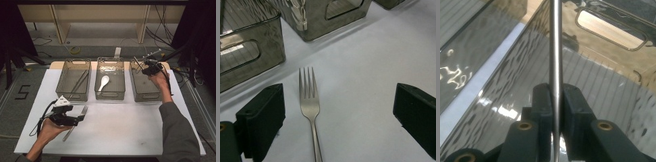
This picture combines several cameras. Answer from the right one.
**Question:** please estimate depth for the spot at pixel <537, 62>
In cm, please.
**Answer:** 23.5 cm from the camera.

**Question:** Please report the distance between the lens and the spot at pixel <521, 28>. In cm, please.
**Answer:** I'd estimate 25.1 cm.

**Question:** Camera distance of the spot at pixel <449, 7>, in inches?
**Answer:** It's roughly 9.7 in from the lens.

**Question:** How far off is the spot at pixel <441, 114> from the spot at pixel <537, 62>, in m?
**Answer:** Just about 0.130 m.

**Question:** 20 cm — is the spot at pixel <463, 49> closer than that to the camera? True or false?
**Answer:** true

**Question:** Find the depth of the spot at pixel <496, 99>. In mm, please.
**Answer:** Close to 174 mm.

